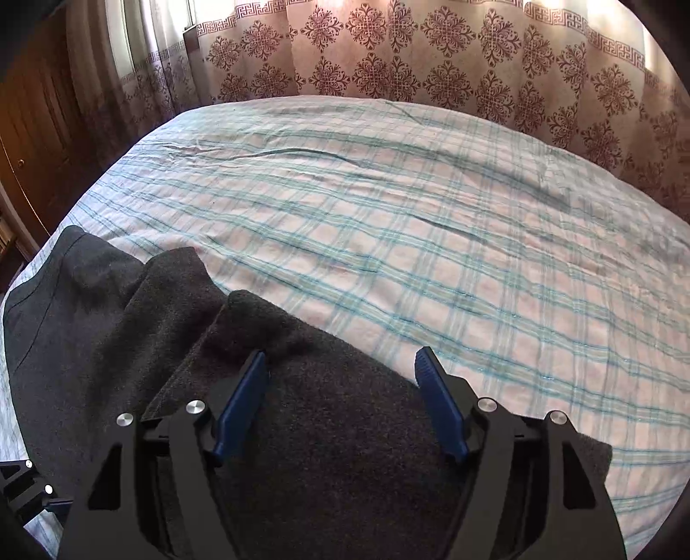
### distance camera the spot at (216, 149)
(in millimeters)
341mm

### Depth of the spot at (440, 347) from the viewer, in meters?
0.141m

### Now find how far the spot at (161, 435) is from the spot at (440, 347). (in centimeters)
13.9cm

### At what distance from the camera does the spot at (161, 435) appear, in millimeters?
58mm

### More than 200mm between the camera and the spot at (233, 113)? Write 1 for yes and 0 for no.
1

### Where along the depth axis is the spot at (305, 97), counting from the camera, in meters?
0.426m

